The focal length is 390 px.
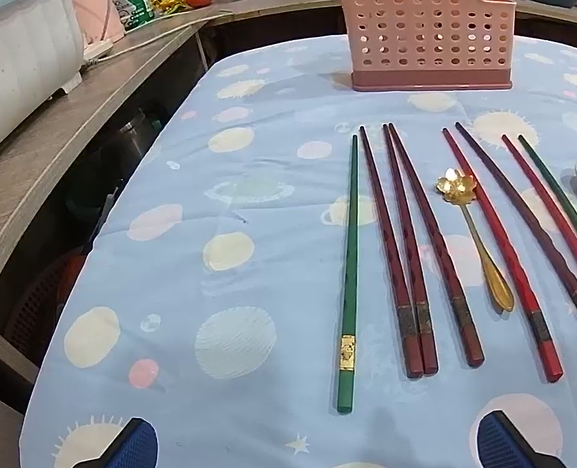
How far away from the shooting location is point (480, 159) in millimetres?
286

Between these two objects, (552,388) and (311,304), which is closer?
(552,388)

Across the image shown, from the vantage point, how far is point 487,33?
340mm

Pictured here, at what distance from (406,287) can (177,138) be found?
0.996ft

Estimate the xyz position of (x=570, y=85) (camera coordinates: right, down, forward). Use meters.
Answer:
(0.345, -0.207, 0.378)

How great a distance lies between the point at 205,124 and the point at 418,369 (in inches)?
13.56

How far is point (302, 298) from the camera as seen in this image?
220 millimetres

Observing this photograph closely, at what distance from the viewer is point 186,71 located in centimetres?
80.6

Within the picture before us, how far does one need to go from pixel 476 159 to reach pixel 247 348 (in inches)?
9.01

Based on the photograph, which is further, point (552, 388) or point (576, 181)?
point (576, 181)

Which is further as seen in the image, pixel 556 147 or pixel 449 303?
pixel 556 147

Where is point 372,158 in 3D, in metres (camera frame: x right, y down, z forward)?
(0.065, -0.061, 0.304)

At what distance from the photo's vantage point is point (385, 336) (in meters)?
0.192

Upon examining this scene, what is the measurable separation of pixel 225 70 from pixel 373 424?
546 mm

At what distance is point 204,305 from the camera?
231 mm

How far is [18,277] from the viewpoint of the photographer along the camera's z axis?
577 mm

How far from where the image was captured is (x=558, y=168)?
265 mm
